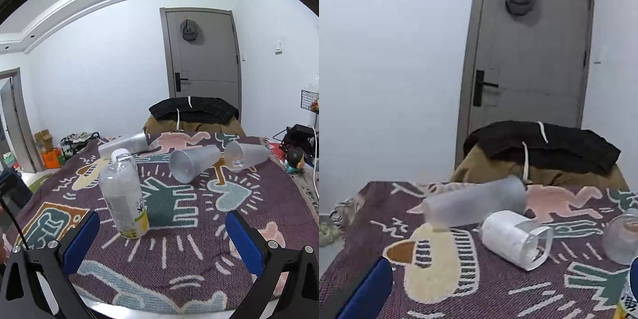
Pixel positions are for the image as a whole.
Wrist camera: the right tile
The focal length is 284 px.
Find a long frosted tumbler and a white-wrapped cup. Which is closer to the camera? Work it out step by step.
Long frosted tumbler: at (475, 206), depth ≈ 51.2 cm
White-wrapped cup: at (516, 240), depth ≈ 38.6 cm
Depths: 38.6 < 51.2
Closer: white-wrapped cup
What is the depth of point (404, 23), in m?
1.511
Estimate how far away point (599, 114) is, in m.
1.805
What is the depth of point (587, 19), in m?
1.824
